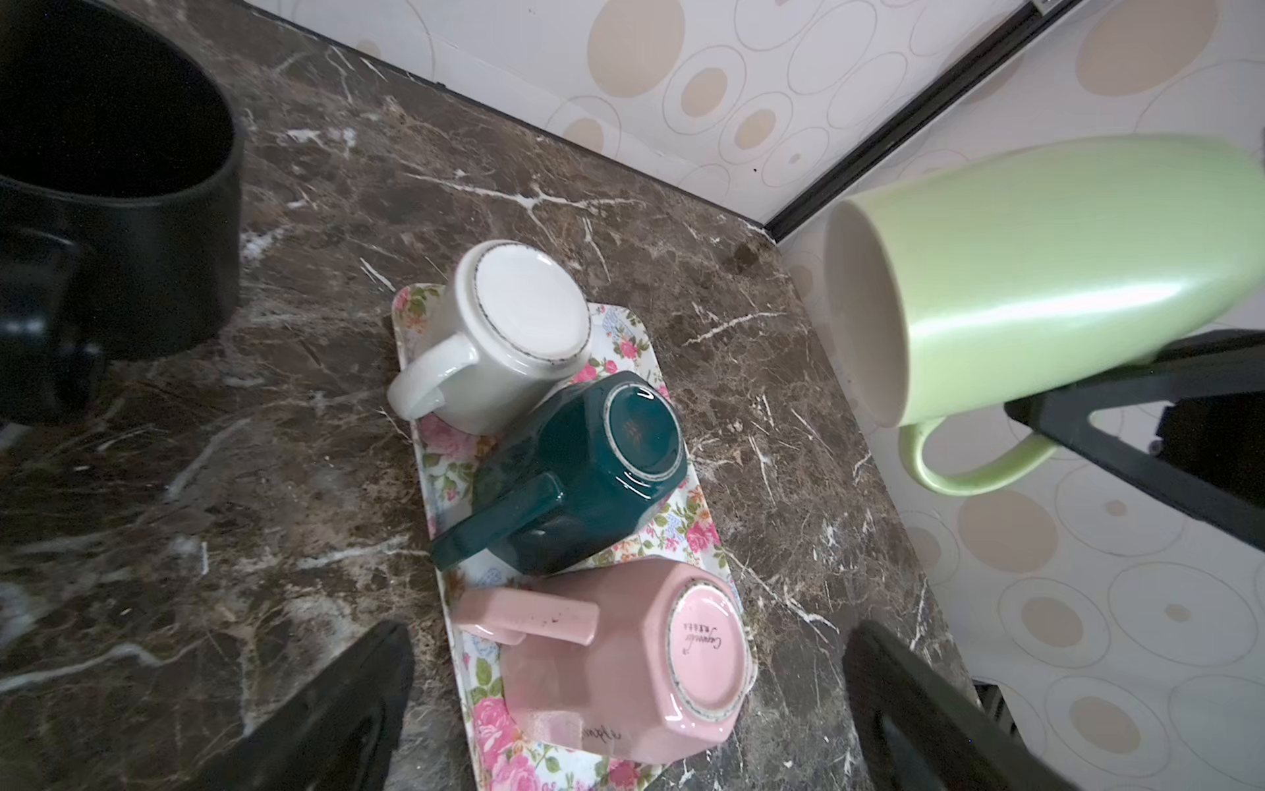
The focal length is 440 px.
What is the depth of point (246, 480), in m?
0.202
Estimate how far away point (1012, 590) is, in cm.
59.6
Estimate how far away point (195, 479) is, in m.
0.191
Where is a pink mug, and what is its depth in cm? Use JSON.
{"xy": [626, 657], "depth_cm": 17.0}
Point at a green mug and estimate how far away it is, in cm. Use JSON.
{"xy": [1016, 273], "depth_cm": 13.4}
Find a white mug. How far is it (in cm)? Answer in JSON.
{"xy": [507, 333], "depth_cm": 21.9}
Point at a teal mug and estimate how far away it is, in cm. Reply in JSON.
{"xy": [586, 468], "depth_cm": 19.0}
